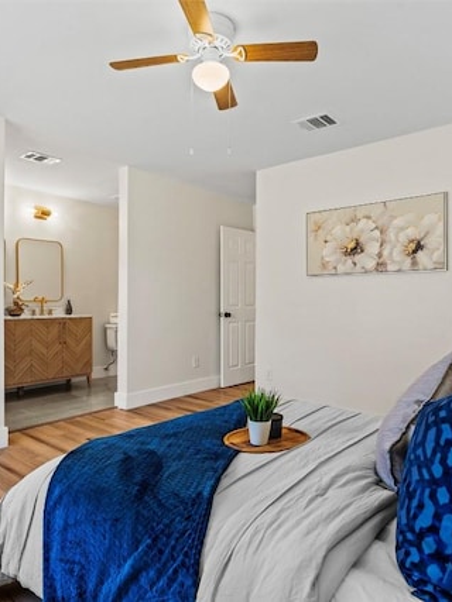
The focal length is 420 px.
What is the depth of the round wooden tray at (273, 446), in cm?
167.3
